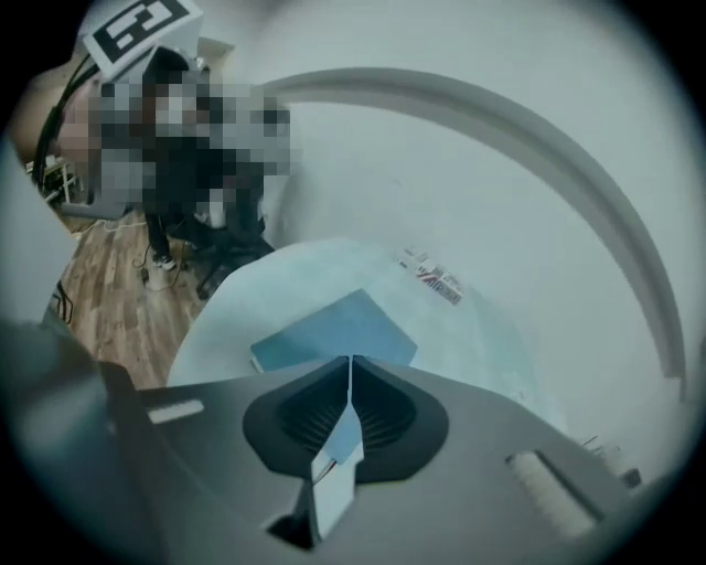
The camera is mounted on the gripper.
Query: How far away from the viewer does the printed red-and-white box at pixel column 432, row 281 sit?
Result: 507 mm
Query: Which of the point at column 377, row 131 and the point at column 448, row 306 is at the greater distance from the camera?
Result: the point at column 377, row 131
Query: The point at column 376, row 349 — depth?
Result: 238 mm
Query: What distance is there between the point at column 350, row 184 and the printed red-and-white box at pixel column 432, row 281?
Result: 725 mm
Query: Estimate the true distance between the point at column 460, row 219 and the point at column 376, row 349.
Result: 711 mm
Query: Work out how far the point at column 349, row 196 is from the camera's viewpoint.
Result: 913 mm
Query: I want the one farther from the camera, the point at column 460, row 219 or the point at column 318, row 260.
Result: the point at column 460, row 219
